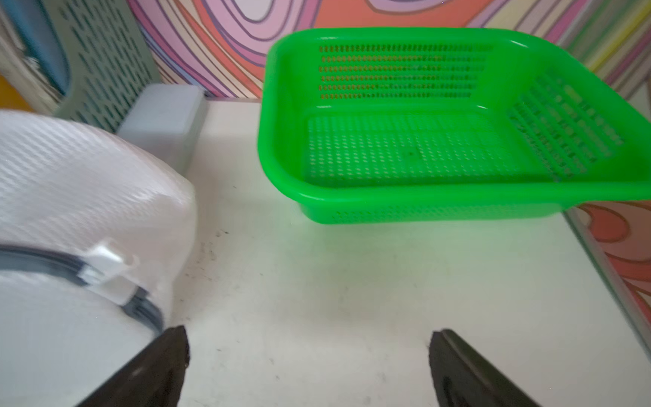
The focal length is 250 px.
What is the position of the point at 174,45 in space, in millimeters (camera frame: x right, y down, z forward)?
(-236, -229, 377)

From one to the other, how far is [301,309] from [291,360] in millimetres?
40

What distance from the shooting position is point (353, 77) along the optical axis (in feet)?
1.226

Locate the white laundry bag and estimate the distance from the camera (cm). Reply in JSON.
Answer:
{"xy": [64, 178], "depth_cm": 16.7}

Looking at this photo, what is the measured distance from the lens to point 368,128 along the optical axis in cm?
38.6

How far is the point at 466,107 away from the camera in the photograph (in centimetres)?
41.5

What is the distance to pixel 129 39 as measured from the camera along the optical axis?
32.1 cm

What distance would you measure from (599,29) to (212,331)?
1.874 ft

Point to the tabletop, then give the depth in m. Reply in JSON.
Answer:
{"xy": [355, 280], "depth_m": 0.262}

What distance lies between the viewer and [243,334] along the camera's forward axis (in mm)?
228

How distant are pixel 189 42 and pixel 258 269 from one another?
34.5 cm

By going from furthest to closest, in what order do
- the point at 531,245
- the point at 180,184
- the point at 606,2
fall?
1. the point at 606,2
2. the point at 531,245
3. the point at 180,184

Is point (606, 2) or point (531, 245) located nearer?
point (531, 245)

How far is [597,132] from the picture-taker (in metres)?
0.284

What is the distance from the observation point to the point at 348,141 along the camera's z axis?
0.367 m

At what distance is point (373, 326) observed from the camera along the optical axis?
0.786 ft

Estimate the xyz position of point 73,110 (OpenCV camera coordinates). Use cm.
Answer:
(-26.5, -9.1, 25.0)

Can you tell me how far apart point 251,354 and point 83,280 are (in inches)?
5.58

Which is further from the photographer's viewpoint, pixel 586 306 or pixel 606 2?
pixel 606 2
